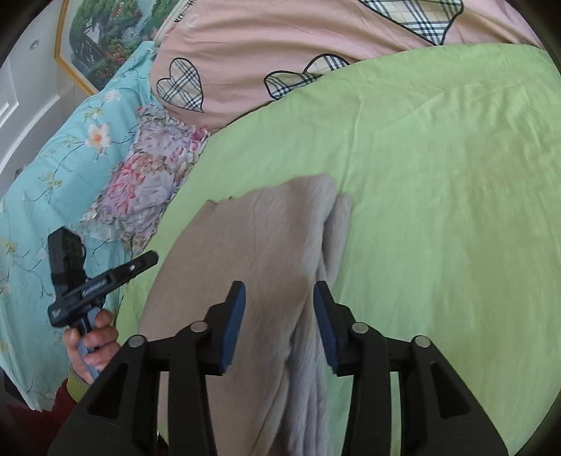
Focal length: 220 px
Query: Which is at a greater distance from the camera, pixel column 331, row 202 or pixel column 347, row 396?
Result: Pixel column 331, row 202
Query: How far from the camera would you say pixel column 164, row 224 is?
Result: About 518 mm
Query: What is the distance between the camera and pixel column 277, row 372?
Result: About 113 mm
Query: How far is pixel column 459, row 213 to pixel column 331, row 202?
Result: About 125 mm
Query: Is the separation between pixel column 388, row 298 and the camera under 70 mm?
Result: No
Query: What's the camera depth reading for pixel column 459, row 213?
Result: About 141 mm
Query: Report the point-to-point distance between pixel column 347, row 396 and pixel column 388, row 298.
Result: About 83 mm
